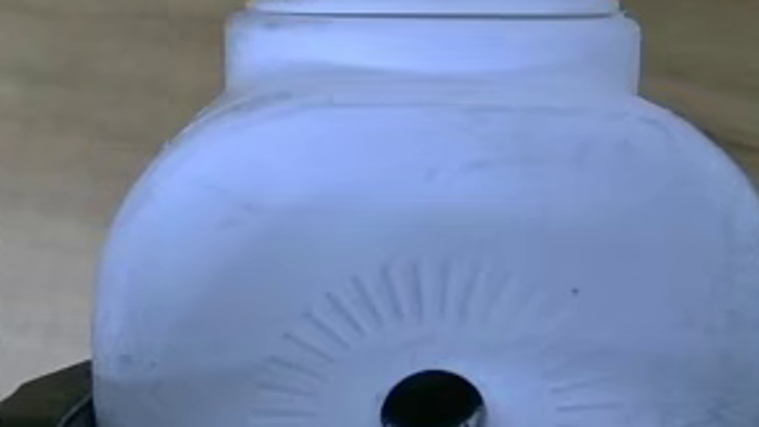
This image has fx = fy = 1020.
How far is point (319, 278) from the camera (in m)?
0.079
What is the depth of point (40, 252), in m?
0.128
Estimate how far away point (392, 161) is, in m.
0.076
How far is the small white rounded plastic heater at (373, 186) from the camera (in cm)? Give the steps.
Real size ≈ 4.8 cm
Edges: (138, 186), (749, 186)
Size in the image = 749 − 138 = 611 px
Distance from the camera = focal length × real size / size in the image = 1020 × 4.8 / 611 = 8.0 cm
